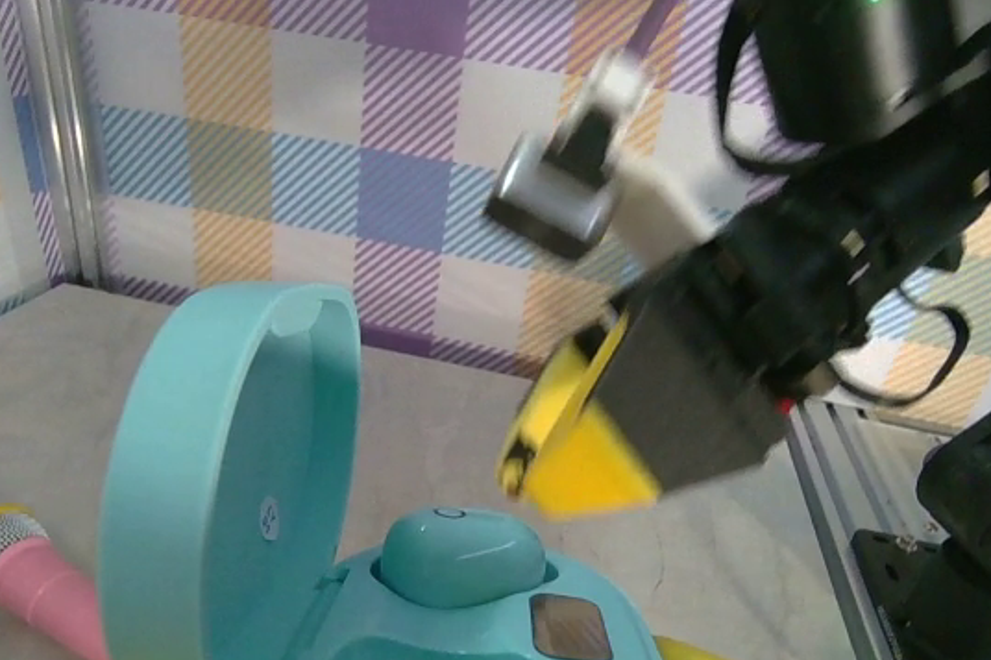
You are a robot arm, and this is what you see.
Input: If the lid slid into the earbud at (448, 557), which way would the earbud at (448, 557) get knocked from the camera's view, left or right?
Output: right
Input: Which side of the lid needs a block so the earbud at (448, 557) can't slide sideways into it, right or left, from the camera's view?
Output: right
